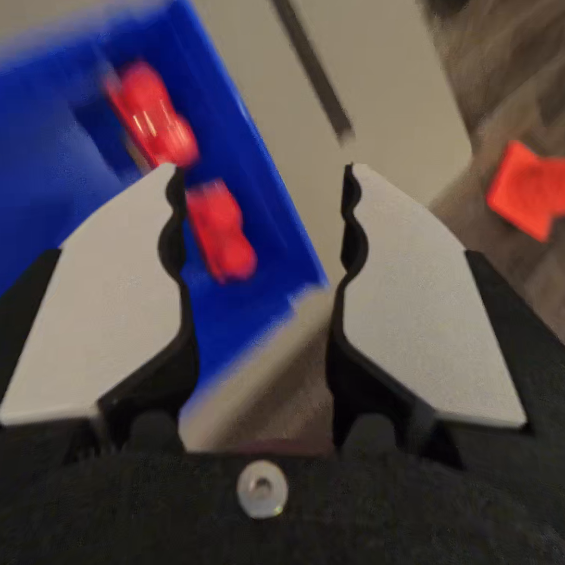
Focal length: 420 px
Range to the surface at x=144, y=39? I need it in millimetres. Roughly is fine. roughly 243 millimeters
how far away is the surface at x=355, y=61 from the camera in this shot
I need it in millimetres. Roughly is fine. roughly 400 millimeters
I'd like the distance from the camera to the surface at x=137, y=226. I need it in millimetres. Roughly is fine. roughly 96 millimeters
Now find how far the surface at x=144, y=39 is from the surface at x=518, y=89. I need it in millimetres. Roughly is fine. roughly 1912 millimeters
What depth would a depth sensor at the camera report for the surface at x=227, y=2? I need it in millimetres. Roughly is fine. roughly 318 millimeters
